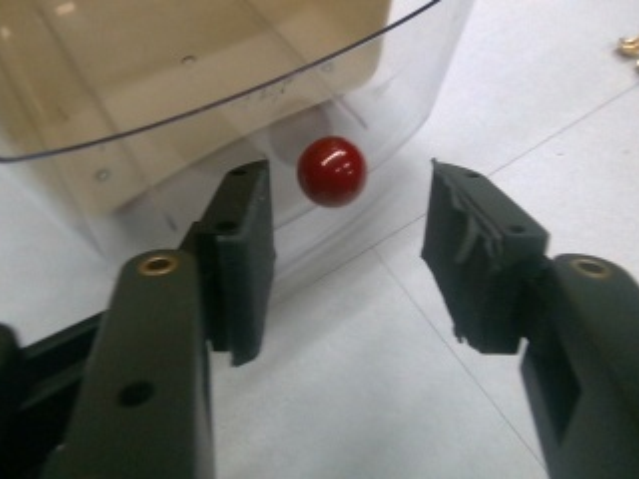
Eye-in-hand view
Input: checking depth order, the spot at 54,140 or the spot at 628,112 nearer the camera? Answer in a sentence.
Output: From the camera's viewpoint, the closer of the spot at 54,140 and the spot at 628,112 is the spot at 54,140.
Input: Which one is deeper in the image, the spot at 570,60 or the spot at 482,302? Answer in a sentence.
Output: Of the spot at 482,302 and the spot at 570,60, the camera is farther from the spot at 570,60.
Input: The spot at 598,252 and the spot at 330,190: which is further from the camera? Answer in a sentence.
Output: Of the spot at 598,252 and the spot at 330,190, the one with the larger depth is the spot at 598,252.
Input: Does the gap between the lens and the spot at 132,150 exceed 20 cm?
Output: No.
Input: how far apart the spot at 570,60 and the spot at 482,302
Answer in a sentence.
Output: The spot at 570,60 and the spot at 482,302 sit about 18.3 cm from each other.
